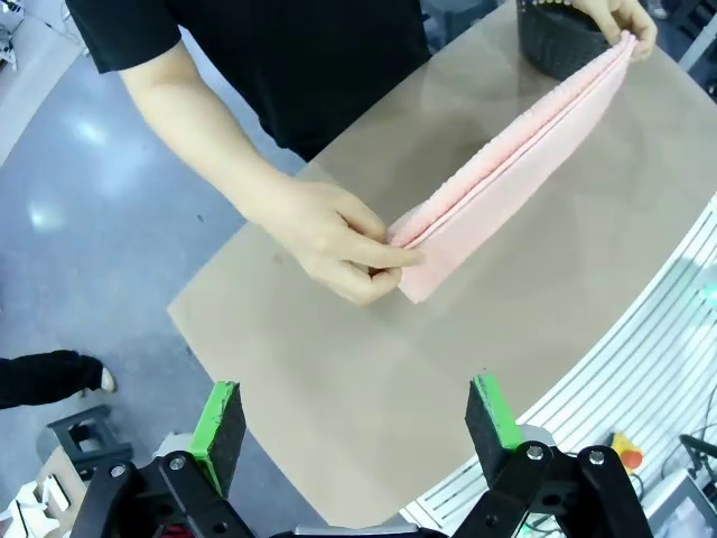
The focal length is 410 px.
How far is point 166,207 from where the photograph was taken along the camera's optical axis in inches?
73.20

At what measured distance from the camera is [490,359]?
0.649m

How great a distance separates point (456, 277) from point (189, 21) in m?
0.580

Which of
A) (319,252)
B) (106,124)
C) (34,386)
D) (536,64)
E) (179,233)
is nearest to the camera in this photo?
(319,252)

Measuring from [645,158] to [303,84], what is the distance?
65.4 cm

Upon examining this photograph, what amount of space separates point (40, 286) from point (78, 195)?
64.2 cm

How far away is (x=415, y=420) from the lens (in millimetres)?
663

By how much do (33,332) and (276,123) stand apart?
7.959 ft

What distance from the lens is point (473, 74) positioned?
71.3 cm

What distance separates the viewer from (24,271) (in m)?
2.092

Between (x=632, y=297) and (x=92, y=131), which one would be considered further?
(x=92, y=131)

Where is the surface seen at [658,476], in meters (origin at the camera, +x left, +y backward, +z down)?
(-0.690, -0.666, 0.462)

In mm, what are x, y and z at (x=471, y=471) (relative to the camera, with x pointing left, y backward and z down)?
(-237, -763, 410)

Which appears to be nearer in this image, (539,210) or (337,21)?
(337,21)

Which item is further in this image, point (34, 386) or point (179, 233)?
point (179, 233)

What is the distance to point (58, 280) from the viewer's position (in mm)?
1996

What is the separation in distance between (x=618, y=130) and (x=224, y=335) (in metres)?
0.869

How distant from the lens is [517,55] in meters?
0.698

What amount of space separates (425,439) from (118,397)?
1.840 meters

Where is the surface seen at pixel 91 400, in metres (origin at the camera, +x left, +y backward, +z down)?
(1.493, -1.860, 0.699)

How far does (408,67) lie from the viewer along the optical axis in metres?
0.724

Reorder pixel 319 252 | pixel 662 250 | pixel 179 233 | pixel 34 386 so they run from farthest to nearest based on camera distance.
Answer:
pixel 179 233
pixel 34 386
pixel 662 250
pixel 319 252

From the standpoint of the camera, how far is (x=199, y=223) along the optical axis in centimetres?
180.1
